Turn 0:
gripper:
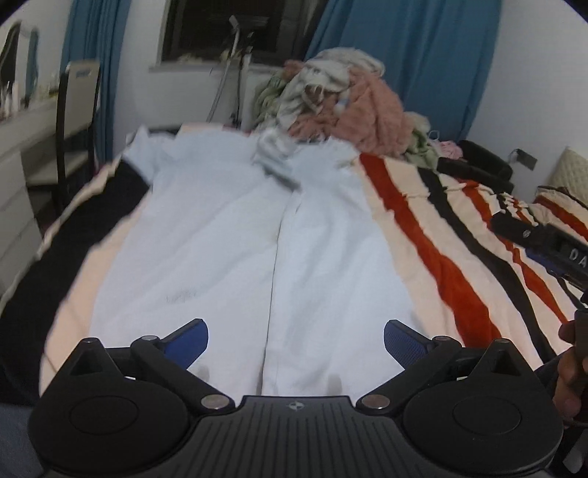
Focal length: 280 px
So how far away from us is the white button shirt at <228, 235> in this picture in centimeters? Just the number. 37.1
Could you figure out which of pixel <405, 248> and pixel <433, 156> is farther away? pixel <433, 156>
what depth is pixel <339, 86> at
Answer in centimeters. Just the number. 121.0
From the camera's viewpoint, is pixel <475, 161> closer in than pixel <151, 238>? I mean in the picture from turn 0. No.
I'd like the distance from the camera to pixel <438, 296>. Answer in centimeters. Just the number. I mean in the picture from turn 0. 38.5
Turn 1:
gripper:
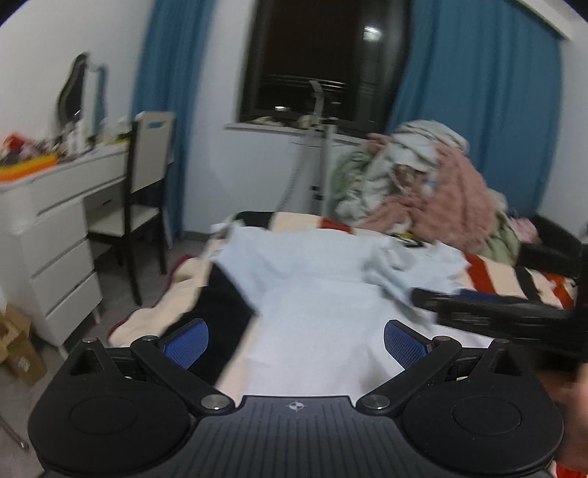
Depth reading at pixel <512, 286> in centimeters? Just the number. 61.8
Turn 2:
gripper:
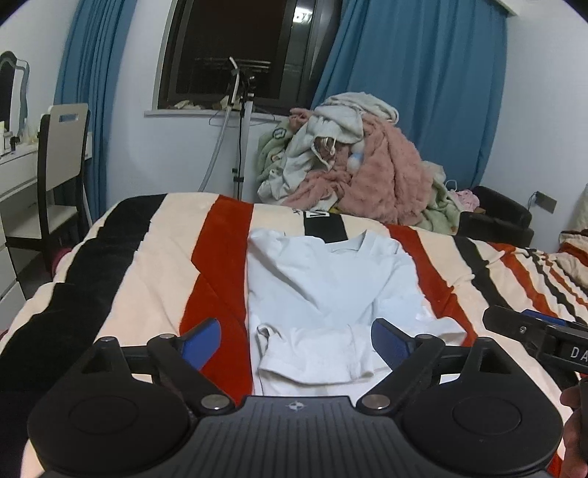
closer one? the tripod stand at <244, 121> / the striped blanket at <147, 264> striped blanket
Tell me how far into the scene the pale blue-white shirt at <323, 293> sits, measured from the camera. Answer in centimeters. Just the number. 38.5
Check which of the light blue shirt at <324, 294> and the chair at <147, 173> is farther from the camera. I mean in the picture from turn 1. chair
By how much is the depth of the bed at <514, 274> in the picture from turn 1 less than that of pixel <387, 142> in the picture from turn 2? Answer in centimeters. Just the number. 43.2
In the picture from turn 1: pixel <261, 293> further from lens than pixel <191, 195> No.
